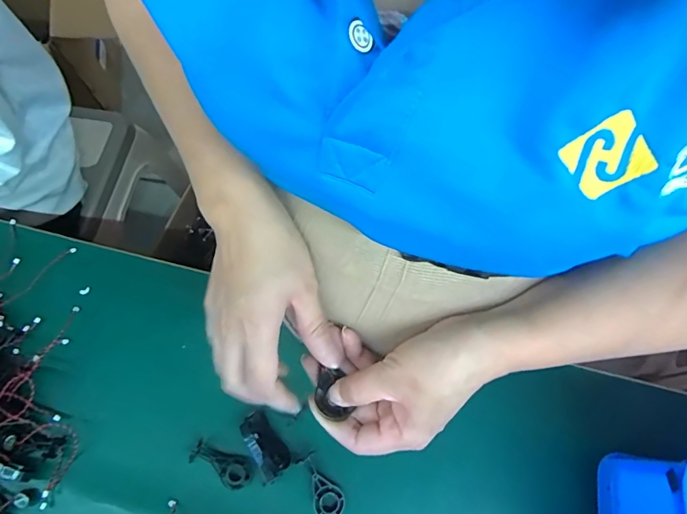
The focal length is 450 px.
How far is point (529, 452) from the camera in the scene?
1.531ft

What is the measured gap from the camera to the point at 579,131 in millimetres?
139

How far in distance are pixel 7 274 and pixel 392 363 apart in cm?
47.8

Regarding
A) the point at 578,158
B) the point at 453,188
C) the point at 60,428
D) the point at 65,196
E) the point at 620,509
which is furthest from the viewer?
the point at 65,196

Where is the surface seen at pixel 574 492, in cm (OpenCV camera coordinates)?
(22.7, 23.1, 44.4)

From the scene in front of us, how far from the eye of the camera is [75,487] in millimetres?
446

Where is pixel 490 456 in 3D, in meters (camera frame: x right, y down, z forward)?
(0.151, 0.205, 0.467)

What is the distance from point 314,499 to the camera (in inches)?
16.99

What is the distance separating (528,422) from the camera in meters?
0.48

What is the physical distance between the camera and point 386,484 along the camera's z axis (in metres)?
0.45

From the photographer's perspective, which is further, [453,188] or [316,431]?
[316,431]

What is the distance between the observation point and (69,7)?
44.31 inches

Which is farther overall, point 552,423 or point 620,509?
point 552,423

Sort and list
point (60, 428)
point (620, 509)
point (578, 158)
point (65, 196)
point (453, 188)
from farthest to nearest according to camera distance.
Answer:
point (65, 196) > point (60, 428) > point (620, 509) > point (453, 188) > point (578, 158)

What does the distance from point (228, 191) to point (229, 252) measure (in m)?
0.04

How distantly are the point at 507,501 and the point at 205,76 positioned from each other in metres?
0.46

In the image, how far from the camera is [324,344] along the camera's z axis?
29.9cm

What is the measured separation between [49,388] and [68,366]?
0.086ft

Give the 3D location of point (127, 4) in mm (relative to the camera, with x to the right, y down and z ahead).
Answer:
(-145, -170, 307)

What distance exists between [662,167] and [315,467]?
398 mm

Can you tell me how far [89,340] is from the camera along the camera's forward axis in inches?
19.71

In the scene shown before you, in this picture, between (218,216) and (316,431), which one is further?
(316,431)

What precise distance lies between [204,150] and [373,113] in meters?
0.16
